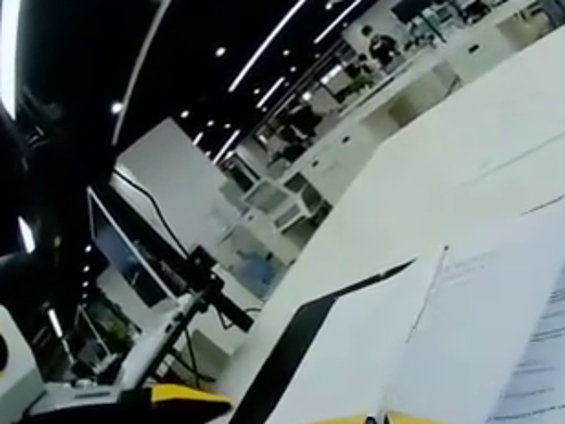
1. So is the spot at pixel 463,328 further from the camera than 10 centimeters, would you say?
yes
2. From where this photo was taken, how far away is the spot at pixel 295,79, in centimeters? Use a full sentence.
Seen from the camera, the spot at pixel 295,79 lies at a depth of 590 centimeters.
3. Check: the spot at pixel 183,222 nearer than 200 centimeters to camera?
no
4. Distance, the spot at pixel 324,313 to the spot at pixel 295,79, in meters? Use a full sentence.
The spot at pixel 295,79 lies at a distance from the spot at pixel 324,313 of about 5.86 meters.
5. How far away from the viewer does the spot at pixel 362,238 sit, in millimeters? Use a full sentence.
The camera sees the spot at pixel 362,238 at a depth of 600 millimeters.
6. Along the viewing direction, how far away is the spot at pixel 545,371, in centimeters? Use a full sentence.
The spot at pixel 545,371 is at a depth of 15 centimeters.
